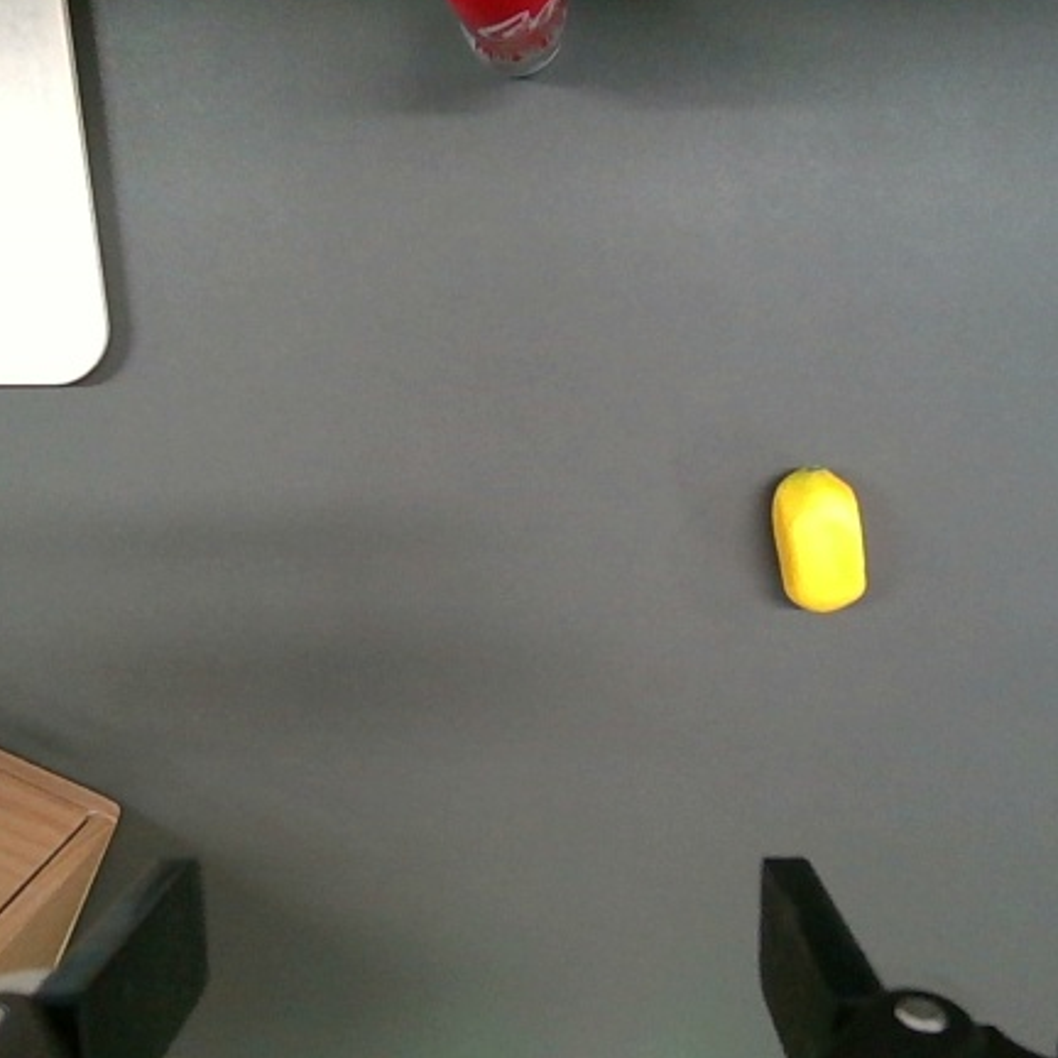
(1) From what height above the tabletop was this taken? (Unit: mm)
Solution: around 532 millimeters
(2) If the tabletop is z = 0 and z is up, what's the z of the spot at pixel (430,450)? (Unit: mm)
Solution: around 0 millimeters
